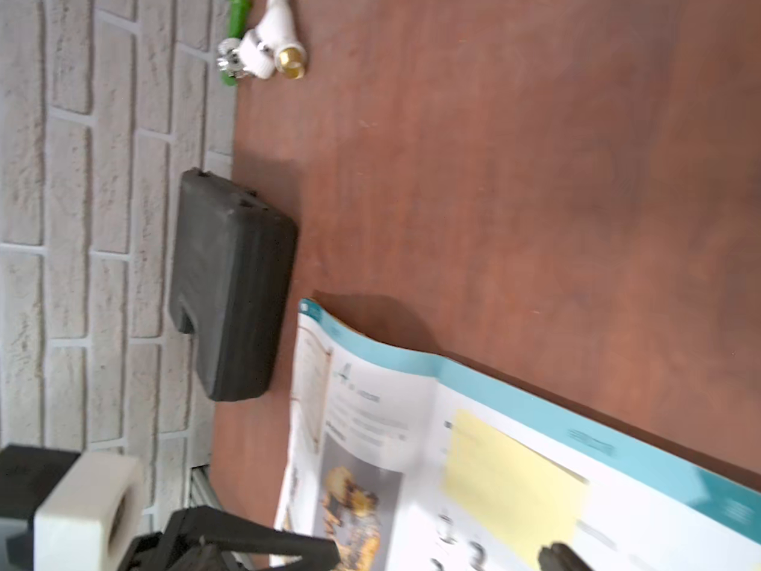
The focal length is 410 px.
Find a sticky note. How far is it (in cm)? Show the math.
Pixel: (505, 483)
Edges: (447, 458), (572, 532)
Apparent span = sqrt((572 - 447)^2 + (532 - 458)^2) = 145 px
Real span: about 7.5 cm
Distance = focal length * real span / apparent span = 410 * 7.5 / 145 = 21.2 cm
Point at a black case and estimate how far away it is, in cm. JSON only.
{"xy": [236, 239], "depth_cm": 36.8}
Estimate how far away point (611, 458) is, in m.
0.172
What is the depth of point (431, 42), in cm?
25.9
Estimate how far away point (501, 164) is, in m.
0.217
